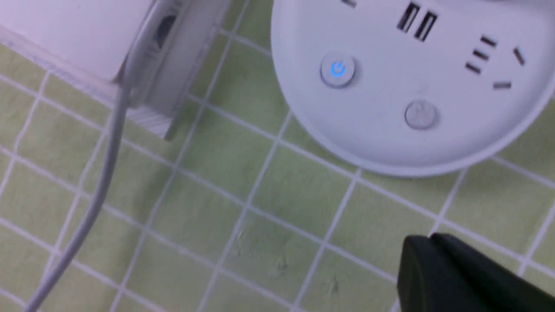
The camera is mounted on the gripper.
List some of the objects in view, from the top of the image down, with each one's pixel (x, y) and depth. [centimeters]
1. white plastic appliance: [86, 44], 18.9 cm
2. white plastic appliance: [403, 88], 18.0 cm

